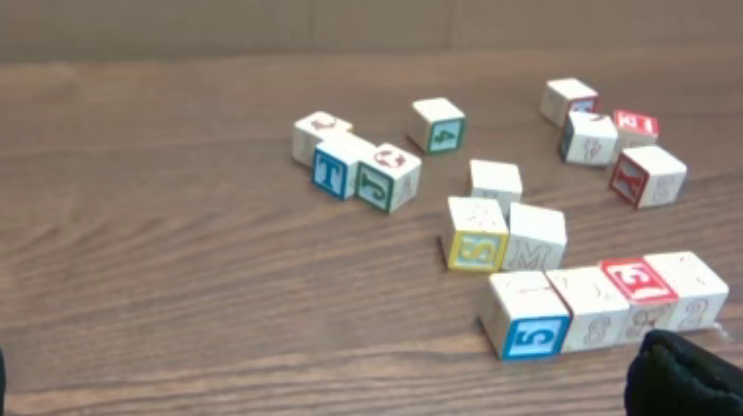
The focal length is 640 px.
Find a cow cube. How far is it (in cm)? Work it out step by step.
Location: (523, 315)
Endpoints: (482, 319), (567, 313)
Size in pixels = √((567 − 482)² + (319 − 313)²) = 85 px
True size ≈ 4.1 cm
Distance from the camera = focal length × true size / size in pixels = 640 × 4.1 / 85 = 30.9 cm
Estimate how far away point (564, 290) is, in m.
0.315
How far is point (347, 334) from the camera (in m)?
0.322
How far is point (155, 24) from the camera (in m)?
0.601
